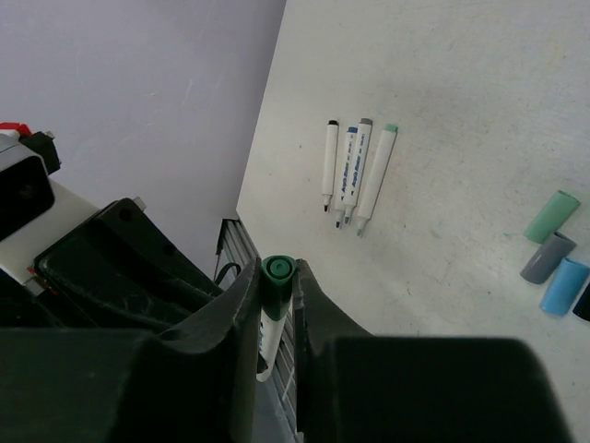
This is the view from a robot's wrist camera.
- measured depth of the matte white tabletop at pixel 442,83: 29.5 cm.
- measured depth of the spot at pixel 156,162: 76.6 cm.
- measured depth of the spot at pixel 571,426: 18.6 cm.
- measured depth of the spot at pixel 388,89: 36.1 cm.
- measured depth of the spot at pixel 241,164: 83.2 cm.
